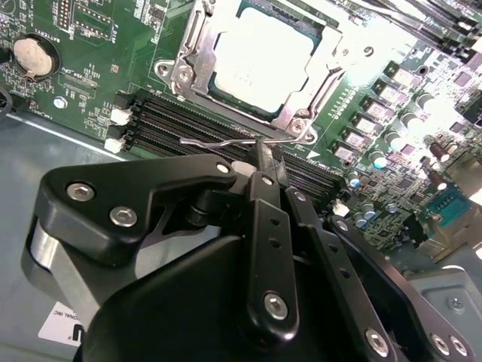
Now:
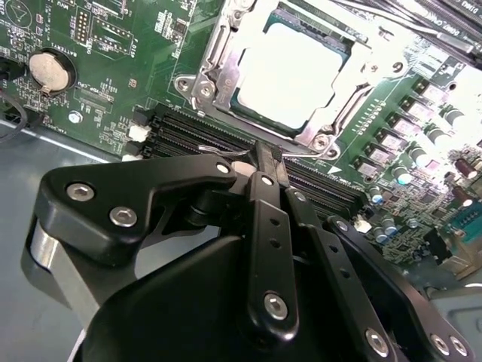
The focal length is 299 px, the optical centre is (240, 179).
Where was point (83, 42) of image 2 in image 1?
[66, 28]
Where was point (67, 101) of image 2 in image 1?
[52, 87]
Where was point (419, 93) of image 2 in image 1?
[390, 76]
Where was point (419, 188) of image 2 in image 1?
[396, 172]
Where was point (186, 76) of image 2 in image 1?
[165, 61]
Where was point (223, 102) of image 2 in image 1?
[201, 86]
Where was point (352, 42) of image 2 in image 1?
[323, 26]
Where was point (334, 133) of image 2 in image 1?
[310, 117]
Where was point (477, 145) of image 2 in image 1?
[450, 129]
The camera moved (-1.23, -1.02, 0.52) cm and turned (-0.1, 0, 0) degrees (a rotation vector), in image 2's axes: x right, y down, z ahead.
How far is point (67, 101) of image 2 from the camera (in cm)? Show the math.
Match in image 1: (52, 87)
Lens distortion: small
Without the rotation = (52, 87) rotated by (0.1, 0, 0) degrees = (52, 86)
Disparity in x = 52 - 67 = -15 px
Pixels from centre = 52 - 240 = -188 px
Depth = (focal length * move right - pixels from centre * move ahead) / disparity = (299 * (-1.23) - (-188) * 0.52) / (-15) = (-367.77 - (-97.76)) / (-15) = -270.01 / (-15) = 18.0 cm
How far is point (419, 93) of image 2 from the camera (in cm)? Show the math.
Match in image 1: (390, 76)
Lens distortion: small
Without the rotation = (390, 76) rotated by (0.1, 0, 0) degrees = (390, 75)
Disparity in x = 390 - 419 = -29 px
Pixels from centre = 390 - 240 = 150 px
Depth = (focal length * move right - pixels from centre * move ahead) / disparity = (299 * (-1.23) - 150 * 0.52) / (-29) = (-367.77 - 78) / (-29) = -445.77 / (-29) = 15.4 cm
